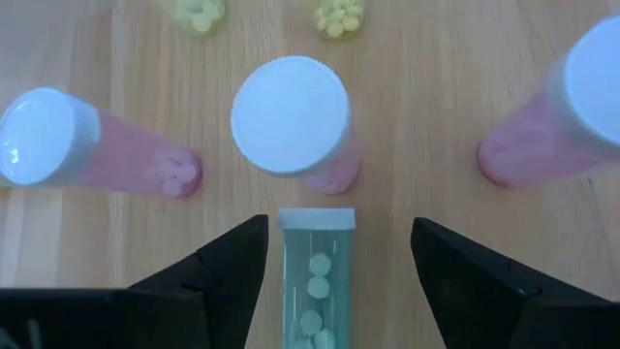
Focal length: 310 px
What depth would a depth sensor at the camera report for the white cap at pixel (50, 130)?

3.2 in

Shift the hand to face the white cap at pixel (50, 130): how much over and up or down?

3.1 in left, then 1.5 in up

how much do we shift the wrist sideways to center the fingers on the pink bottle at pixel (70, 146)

2.8 in left

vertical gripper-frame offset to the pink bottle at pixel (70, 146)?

1.4 in up

